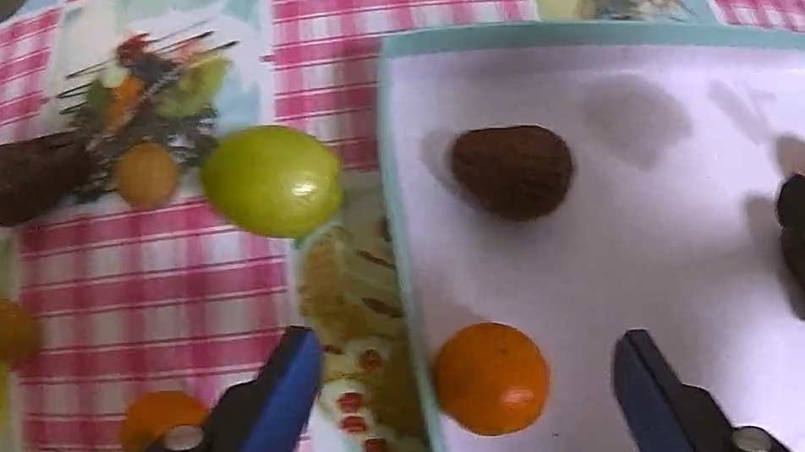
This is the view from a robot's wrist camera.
Operator: Sliding the camera sideways to get the green fruit near (272, 178) out of the shot quickest, which way should it move, left or right?
Robot: right
Operator: Dragging the mouse pointer from the green fruit near (272, 178) to the orange near (493, 377) in this image, which way would it move, right or left?
Robot: right
